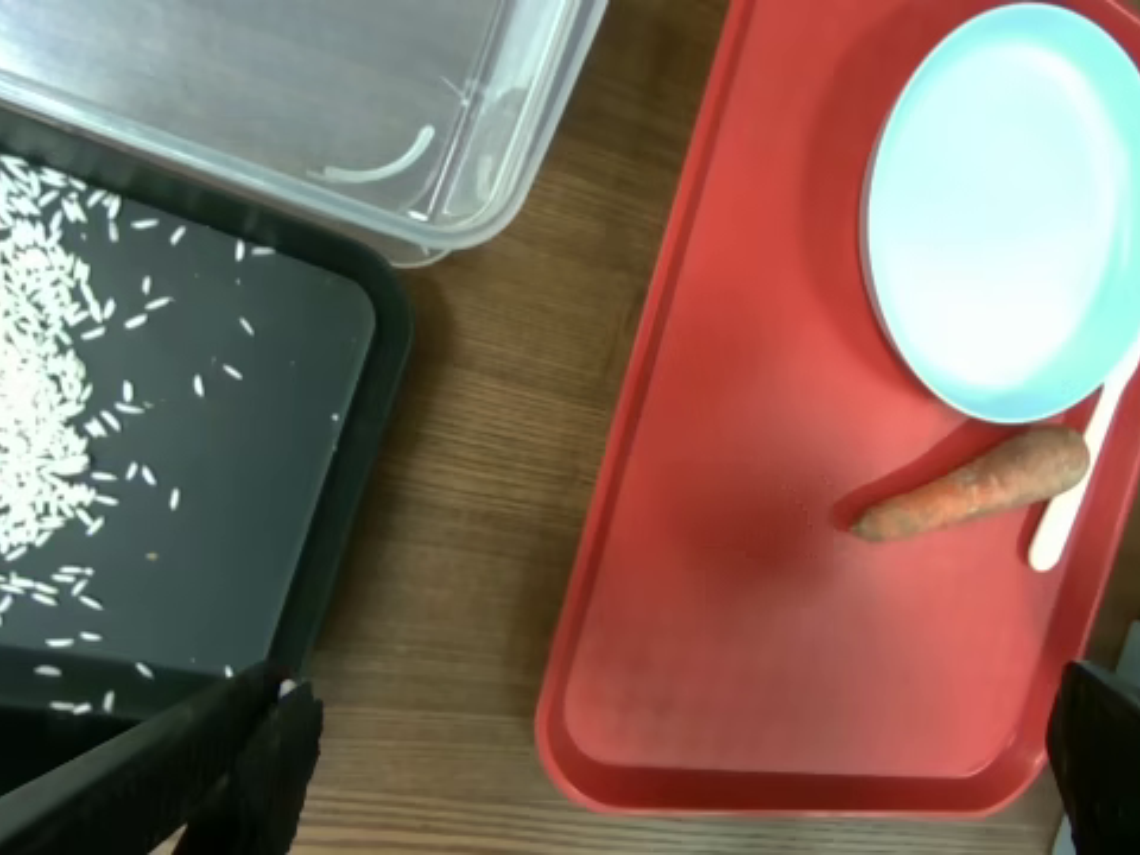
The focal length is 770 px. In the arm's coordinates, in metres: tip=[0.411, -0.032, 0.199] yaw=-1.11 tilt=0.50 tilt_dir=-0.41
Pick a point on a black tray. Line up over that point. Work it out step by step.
Black tray: at (219, 568)
Going straight down, the gripper lands at: (463, 445)
Error right in the picture ≈ -0.081 m
Error up in the picture ≈ -0.038 m
Picture right, in the arm's axes = (cos(yaw), sin(yaw)) = (cos(-1.11), sin(-1.11)) = (0.445, -0.896)
Picture up, in the arm's axes = (-sin(yaw), cos(yaw)) = (0.896, 0.445)
Move = error right · picture right + error up · picture up = -0.081 · (0.445, -0.896) + (-0.038) · (0.896, 0.445) = (-0.070, 0.056) m
Goal = tip + move = (0.411, -0.032) + (-0.070, 0.056) = (0.341, 0.024) m
Distance to move = √((-0.070)² + 0.056²) = 0.090 m
Lined up already (within 0.02 m)? 0.090 ≥ 0.02, so no
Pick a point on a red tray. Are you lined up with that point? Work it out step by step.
Red tray: at (806, 673)
Going straight down, the gripper lands at: (463, 445)
Error right in the picture ≈ 0.152 m
Error up in the picture ≈ -0.118 m
Picture right, in the arm's axes = (cos(yaw), sin(yaw)) = (cos(-1.11), sin(-1.11)) = (0.445, -0.896)
Picture up, in the arm's axes = (-sin(yaw), cos(yaw)) = (0.896, 0.445)
Move = error right · picture right + error up · picture up = 0.152 · (0.445, -0.896) + (-0.118) · (0.896, 0.445) = (-0.038, -0.189) m
Goal = tip + move = (0.411, -0.032) + (-0.038, -0.189) = (0.373, -0.221) m
Distance to move = √((-0.038)² + (-0.189)²) = 0.193 m
Lined up (within 0.02 m)? 0.193 ≥ 0.02, so no
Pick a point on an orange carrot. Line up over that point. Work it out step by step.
Orange carrot: at (1031, 466)
Going straight down, the gripper lands at: (463, 445)
Error right in the picture ≈ 0.251 m
Error up in the picture ≈ -0.020 m
Picture right, in the arm's axes = (cos(yaw), sin(yaw)) = (cos(-1.11), sin(-1.11)) = (0.445, -0.896)
Picture up, in the arm's axes = (-sin(yaw), cos(yaw)) = (0.896, 0.445)
Move = error right · picture right + error up · picture up = 0.251 · (0.445, -0.896) + (-0.020) · (0.896, 0.445) = (0.094, -0.234) m
Goal = tip + move = (0.411, -0.032) + (0.094, -0.234) = (0.505, -0.266) m
Distance to move = √(0.094² + (-0.234)²) = 0.252 m
Lined up already (within 0.02 m)? 0.252 ≥ 0.02, so no
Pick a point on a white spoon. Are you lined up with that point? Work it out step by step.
White spoon: at (1053, 530)
Going straight down, the gripper lands at: (463, 445)
Error right in the picture ≈ 0.297 m
Error up in the picture ≈ -0.061 m
Picture right, in the arm's axes = (cos(yaw), sin(yaw)) = (cos(-1.11), sin(-1.11)) = (0.445, -0.896)
Picture up, in the arm's axes = (-sin(yaw), cos(yaw)) = (0.896, 0.445)
Move = error right · picture right + error up · picture up = 0.297 · (0.445, -0.896) + (-0.061) · (0.896, 0.445) = (0.078, -0.293) m
Goal = tip + move = (0.411, -0.032) + (0.078, -0.293) = (0.489, -0.325) m
Distance to move = √(0.078² + (-0.293)²) = 0.303 m
Lined up (within 0.02 m)? 0.303 ≥ 0.02, so no
